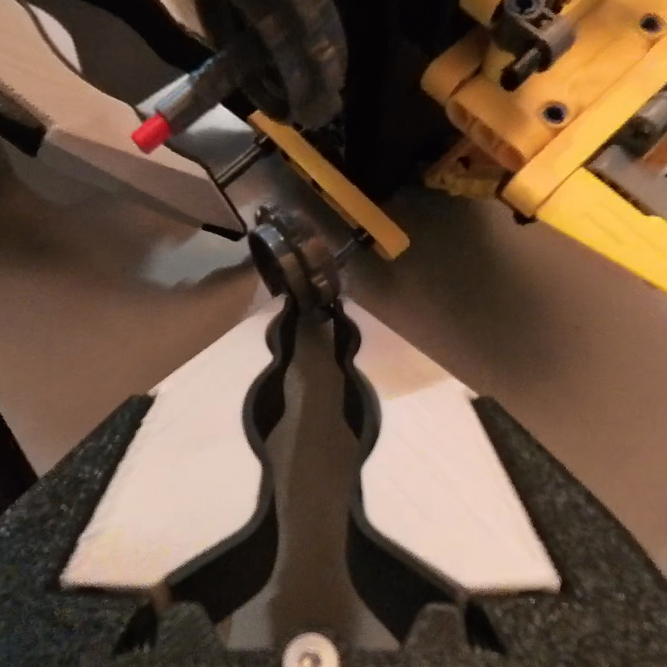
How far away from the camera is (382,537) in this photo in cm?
6.9

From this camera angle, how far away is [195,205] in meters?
0.157

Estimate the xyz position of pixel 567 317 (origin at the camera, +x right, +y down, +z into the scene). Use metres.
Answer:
(0.080, -0.005, 0.173)

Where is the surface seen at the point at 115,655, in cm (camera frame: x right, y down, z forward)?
(-2.5, 3.7, 5.4)

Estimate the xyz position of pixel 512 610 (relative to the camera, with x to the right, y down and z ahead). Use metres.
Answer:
(0.022, 0.034, 0.061)

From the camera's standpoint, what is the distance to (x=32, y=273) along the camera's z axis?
0.613 ft

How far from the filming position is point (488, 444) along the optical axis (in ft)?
0.278

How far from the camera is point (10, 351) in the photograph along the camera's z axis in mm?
179

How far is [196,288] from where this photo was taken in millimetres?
182

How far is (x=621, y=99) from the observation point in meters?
0.109

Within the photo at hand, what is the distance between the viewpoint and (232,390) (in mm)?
96

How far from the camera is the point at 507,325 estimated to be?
173 millimetres
